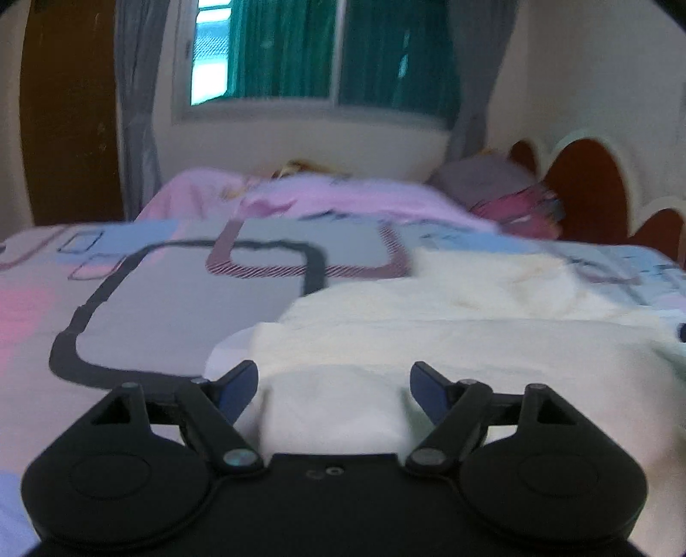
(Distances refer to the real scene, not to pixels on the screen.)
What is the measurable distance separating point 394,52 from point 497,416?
1.878 meters

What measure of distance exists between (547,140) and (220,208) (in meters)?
1.704

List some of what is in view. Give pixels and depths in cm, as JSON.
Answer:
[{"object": "folded cream fabric garment", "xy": [450, 343], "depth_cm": 23.4}, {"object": "patterned pink-and-grey bedspread", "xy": [171, 299], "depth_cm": 28.9}]

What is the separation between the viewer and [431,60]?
141.2 centimetres

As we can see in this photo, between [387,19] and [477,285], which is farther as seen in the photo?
[387,19]

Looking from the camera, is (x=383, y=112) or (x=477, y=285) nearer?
(x=477, y=285)

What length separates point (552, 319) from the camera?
27.4 centimetres

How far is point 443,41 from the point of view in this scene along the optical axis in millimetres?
1348

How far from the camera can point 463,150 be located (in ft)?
5.282

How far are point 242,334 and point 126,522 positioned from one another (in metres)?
0.230

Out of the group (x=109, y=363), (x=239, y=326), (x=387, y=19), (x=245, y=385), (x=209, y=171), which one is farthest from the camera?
(x=387, y=19)

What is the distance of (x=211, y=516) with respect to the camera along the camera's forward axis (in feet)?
0.138

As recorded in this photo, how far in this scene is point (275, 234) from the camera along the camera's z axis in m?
0.437

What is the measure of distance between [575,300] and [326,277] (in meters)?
0.300

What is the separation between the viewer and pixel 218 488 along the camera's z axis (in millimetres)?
50

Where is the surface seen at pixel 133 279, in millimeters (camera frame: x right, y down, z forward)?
(-228, -12, 309)

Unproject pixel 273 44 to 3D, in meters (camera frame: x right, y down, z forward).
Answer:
(-0.326, -1.273, 1.271)

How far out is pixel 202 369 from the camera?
0.741ft
